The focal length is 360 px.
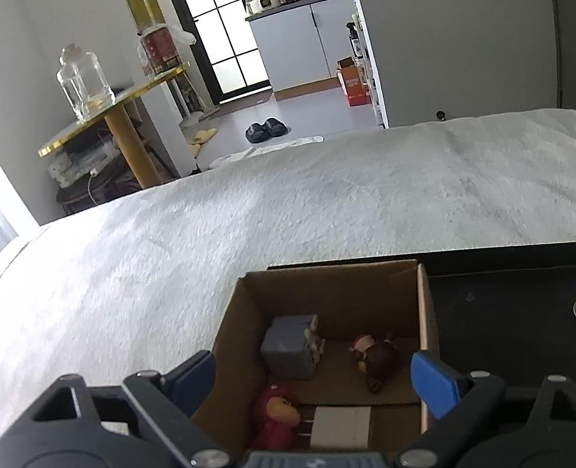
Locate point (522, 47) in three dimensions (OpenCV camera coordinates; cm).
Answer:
(103.3, -89.3, 118.9)

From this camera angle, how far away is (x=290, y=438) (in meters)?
0.240

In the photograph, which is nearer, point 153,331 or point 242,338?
point 242,338

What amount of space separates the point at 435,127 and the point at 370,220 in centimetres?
30.6

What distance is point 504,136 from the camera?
53.9 centimetres

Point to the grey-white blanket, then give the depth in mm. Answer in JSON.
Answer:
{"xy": [271, 220], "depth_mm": 553}

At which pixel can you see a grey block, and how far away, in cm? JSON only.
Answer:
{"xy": [287, 345], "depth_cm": 28.3}

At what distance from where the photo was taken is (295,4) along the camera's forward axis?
7.224 feet

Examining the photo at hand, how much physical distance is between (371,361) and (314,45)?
266.3 centimetres

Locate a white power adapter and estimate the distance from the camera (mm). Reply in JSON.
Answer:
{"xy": [341, 432], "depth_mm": 234}

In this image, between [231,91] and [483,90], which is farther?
[231,91]

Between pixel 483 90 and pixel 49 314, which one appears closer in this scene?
pixel 49 314

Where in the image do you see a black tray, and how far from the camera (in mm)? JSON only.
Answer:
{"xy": [509, 333], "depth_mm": 269}

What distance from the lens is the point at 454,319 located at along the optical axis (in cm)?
30.4

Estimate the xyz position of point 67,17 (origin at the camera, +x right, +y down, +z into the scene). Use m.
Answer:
(-1.177, -1.166, 1.334)

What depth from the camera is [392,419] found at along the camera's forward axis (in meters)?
0.243

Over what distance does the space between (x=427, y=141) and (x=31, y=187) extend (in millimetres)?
1649

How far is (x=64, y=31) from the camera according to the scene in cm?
137.2

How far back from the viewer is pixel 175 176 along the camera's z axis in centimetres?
182.7

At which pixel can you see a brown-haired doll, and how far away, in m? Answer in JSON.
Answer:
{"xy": [376, 357], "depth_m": 0.265}

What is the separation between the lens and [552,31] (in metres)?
1.085

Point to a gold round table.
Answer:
[114, 110]

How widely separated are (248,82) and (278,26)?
33.61 inches
